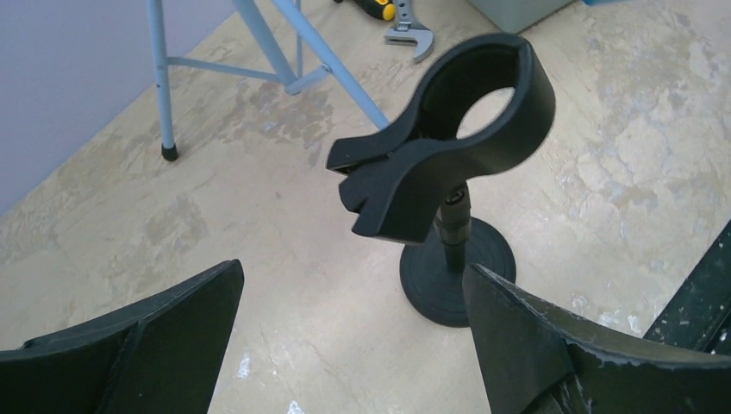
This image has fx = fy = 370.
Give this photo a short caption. Gripper approaching a black clip holder
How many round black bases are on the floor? One
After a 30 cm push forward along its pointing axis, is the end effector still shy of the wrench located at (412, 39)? Yep.
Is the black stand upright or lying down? The black stand is upright.
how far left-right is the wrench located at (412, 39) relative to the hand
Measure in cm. Seen from the wrist camera, the wrench located at (412, 39) is offset from the fingertips by 6.2 cm to the right.
